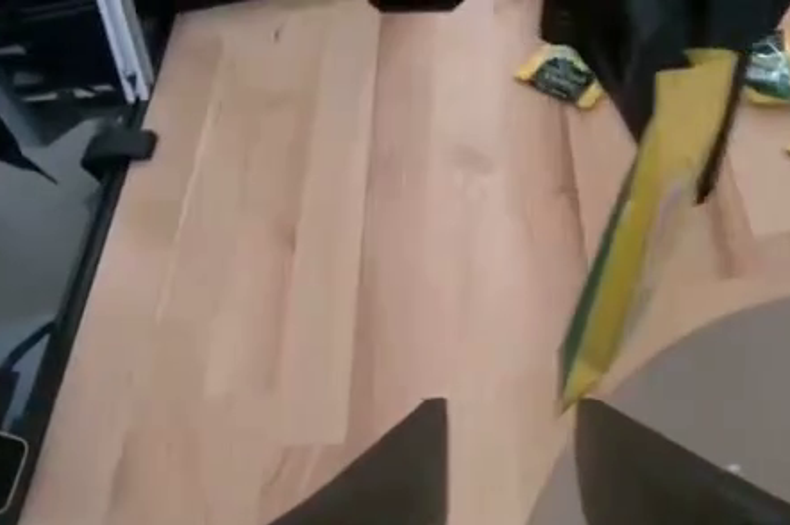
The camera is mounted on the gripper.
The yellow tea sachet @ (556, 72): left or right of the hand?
Right
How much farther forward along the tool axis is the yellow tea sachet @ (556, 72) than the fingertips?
About 35 centimetres
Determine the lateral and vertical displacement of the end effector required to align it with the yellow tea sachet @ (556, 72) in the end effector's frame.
Right: 6 centimetres / up: 8 centimetres
